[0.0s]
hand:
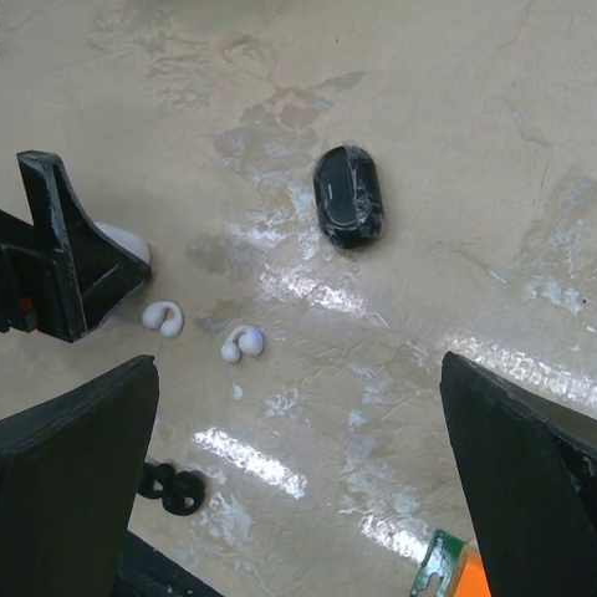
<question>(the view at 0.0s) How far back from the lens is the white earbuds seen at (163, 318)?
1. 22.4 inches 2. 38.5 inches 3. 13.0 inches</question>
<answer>3</answer>
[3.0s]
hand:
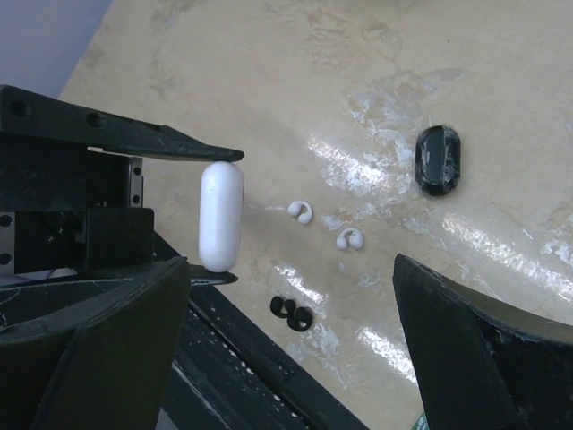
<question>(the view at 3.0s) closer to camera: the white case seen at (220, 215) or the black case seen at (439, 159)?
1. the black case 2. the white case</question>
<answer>2</answer>
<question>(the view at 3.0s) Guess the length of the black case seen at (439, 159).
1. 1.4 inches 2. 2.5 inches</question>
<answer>2</answer>
